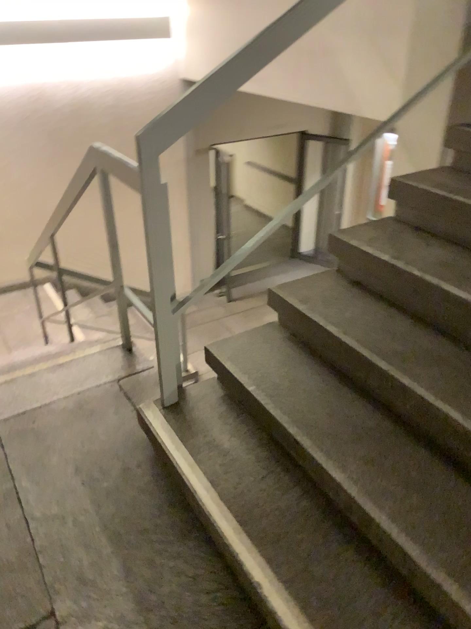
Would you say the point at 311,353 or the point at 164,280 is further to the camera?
the point at 311,353

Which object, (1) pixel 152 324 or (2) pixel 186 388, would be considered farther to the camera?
(2) pixel 186 388

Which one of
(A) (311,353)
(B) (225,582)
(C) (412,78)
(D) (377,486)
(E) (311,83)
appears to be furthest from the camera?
(E) (311,83)

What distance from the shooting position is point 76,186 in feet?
7.15

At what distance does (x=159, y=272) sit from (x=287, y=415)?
62cm

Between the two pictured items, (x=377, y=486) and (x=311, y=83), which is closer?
(x=377, y=486)

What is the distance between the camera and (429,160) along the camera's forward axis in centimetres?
324

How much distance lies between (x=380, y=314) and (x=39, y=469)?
1.30 meters

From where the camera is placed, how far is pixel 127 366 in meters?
2.36

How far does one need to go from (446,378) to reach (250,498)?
66 centimetres

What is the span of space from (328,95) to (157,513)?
3.59m

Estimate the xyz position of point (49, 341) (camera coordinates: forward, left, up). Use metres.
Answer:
(3.01, 1.08, -0.20)

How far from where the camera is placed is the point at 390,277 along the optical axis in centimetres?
179

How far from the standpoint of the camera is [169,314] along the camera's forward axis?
175 centimetres

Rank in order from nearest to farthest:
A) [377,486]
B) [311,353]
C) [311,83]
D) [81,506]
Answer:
[377,486], [81,506], [311,353], [311,83]

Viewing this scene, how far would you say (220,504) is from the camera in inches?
58.4

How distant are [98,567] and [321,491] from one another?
0.68 meters

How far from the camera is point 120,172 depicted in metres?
1.74

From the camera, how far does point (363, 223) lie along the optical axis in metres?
2.07

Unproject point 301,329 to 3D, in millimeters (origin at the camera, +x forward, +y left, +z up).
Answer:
(1879, -244, -78)

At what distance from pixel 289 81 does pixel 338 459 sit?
3812 millimetres

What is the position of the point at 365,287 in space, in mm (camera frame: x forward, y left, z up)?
(1941, -491, 76)

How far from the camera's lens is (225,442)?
1.70 meters
